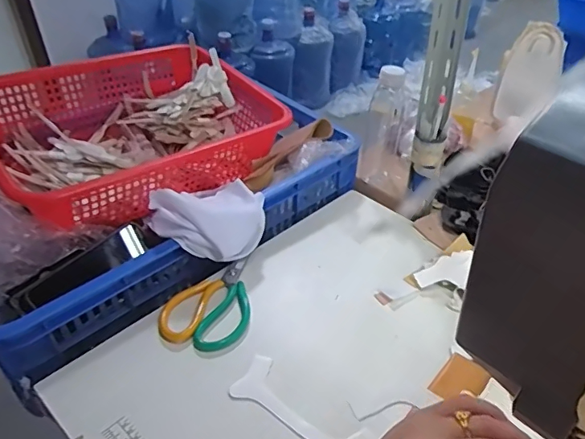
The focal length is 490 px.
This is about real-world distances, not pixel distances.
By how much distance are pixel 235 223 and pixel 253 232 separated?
3.1 cm

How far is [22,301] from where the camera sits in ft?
2.057

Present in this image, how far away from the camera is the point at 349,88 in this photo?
102.23 inches

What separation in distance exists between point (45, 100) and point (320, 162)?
450mm

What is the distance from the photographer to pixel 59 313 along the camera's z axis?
1.876 feet

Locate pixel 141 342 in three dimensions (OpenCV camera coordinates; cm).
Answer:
(-17.2, 14.1, 58.4)

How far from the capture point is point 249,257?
69.5 cm

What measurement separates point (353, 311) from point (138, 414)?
273 millimetres

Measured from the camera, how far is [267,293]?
651 mm

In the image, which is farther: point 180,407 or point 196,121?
point 196,121

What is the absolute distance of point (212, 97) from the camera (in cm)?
87.0

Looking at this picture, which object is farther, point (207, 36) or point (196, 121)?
point (207, 36)

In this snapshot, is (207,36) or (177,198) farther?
(207,36)

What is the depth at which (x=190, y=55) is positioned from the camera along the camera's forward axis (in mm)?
917

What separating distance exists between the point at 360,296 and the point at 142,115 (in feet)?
1.625

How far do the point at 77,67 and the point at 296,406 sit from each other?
25.54 inches

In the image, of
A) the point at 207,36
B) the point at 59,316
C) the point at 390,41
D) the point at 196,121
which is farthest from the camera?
the point at 390,41

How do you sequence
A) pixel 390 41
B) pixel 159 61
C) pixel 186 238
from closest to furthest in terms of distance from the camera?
pixel 186 238 → pixel 159 61 → pixel 390 41

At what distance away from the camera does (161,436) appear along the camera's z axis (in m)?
0.503

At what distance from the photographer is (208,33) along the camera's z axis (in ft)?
6.753

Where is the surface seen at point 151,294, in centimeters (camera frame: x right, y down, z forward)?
(-18.3, 9.8, 66.5)

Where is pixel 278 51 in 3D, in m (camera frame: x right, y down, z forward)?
(-0.062, -0.777, 2.294)
